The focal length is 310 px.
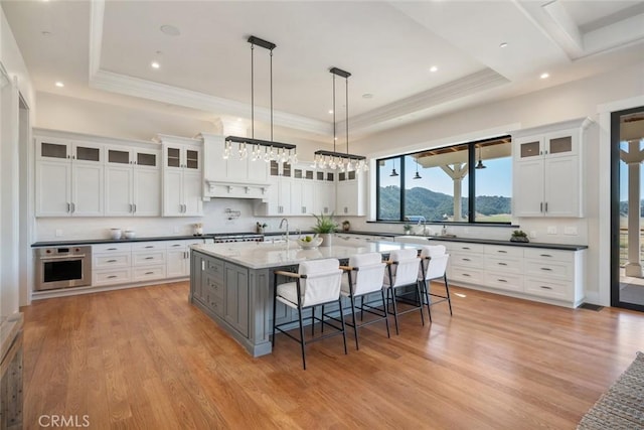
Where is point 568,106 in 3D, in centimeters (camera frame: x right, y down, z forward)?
(363, -160, 458)

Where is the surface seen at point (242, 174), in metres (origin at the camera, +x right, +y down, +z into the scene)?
(-1.71, -0.86, 6.62)

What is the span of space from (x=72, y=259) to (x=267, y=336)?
390 centimetres

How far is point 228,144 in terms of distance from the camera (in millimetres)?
3920

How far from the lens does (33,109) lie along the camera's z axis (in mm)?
4891

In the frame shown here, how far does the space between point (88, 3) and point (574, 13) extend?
197 inches

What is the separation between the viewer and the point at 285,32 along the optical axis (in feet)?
12.1

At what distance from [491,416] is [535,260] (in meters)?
3.29

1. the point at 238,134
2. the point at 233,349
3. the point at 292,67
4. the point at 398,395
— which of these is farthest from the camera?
the point at 238,134

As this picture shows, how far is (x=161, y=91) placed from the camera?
5.25 m

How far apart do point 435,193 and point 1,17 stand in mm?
6751

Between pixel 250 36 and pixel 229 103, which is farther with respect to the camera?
pixel 229 103

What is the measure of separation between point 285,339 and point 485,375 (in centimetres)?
184

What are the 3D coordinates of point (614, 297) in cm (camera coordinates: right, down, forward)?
(398, 112, 423)

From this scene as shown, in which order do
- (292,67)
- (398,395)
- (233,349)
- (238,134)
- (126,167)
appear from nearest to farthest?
1. (398,395)
2. (233,349)
3. (292,67)
4. (126,167)
5. (238,134)

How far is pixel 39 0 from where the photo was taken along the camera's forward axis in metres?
2.83

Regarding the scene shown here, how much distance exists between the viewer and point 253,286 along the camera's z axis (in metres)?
2.89

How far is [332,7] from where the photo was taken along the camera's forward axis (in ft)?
10.7

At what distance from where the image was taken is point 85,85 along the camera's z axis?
479 centimetres

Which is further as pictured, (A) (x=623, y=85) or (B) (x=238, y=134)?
(B) (x=238, y=134)

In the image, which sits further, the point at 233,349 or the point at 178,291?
the point at 178,291

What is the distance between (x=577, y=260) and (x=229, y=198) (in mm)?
6278

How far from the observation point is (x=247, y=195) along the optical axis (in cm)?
678
